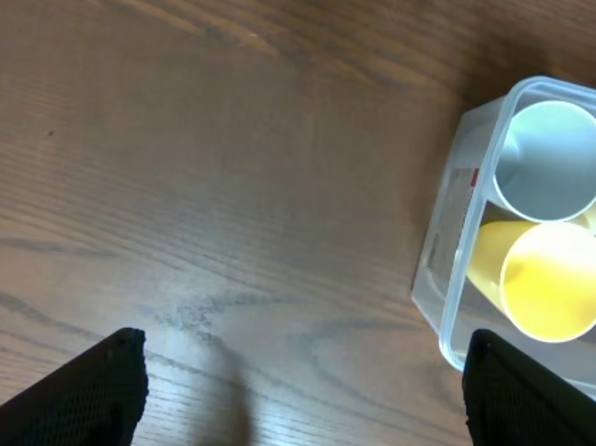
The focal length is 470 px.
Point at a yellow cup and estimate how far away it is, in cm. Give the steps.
Position in the image: (541, 265)
Endpoints: (540, 224), (540, 341)
Apparent span = 341 - 224 = 117 px
Actual span ~ 7.5 cm
Depth = focal length * actual span / apparent span = 470 * 7.5 / 117 = 30.1 cm
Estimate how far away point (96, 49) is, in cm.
34.5
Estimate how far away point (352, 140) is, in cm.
36.5
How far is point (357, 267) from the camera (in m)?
0.372
